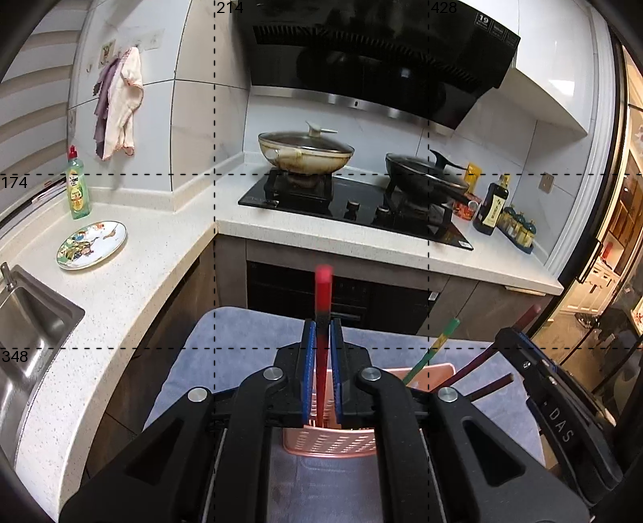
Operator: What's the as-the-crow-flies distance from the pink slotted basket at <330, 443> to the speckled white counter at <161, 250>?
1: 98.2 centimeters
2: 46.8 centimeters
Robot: 2
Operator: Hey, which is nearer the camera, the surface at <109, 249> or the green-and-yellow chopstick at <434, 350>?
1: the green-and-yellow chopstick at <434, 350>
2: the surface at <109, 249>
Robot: 1
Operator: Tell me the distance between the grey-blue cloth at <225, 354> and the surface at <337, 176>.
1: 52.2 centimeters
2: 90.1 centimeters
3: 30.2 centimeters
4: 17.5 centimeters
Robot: 2
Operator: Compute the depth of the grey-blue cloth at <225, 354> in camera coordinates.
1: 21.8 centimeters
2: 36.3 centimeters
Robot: 2
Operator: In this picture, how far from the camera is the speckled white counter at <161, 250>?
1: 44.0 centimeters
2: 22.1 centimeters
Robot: 1
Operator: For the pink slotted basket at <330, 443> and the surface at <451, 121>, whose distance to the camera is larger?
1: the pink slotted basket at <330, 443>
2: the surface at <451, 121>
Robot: 2
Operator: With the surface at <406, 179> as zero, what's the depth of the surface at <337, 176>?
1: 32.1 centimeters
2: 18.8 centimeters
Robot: 1
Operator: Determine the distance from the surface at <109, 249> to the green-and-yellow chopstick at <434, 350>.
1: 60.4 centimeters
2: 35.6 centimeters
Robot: 1
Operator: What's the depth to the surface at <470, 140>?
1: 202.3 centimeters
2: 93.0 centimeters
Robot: 2
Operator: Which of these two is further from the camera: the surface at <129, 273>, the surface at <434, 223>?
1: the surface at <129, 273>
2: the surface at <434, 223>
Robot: 2
